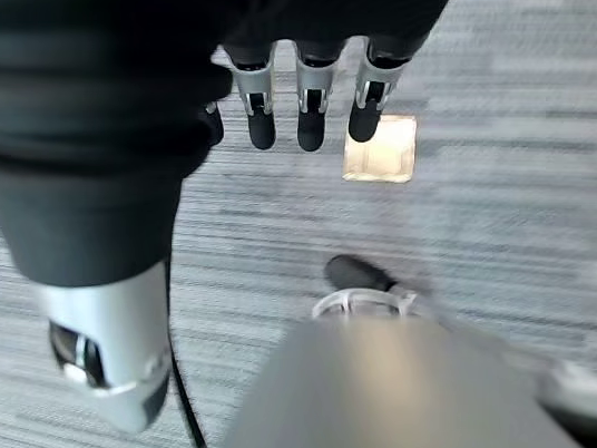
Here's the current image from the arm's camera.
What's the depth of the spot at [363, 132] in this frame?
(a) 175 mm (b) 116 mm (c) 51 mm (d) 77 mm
a
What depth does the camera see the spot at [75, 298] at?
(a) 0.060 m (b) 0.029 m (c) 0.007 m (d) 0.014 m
a
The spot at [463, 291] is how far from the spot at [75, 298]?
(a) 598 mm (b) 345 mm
a
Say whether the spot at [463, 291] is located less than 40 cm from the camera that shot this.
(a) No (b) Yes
a
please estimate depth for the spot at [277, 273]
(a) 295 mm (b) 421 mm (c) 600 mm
c
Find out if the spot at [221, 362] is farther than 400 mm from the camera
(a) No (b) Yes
b
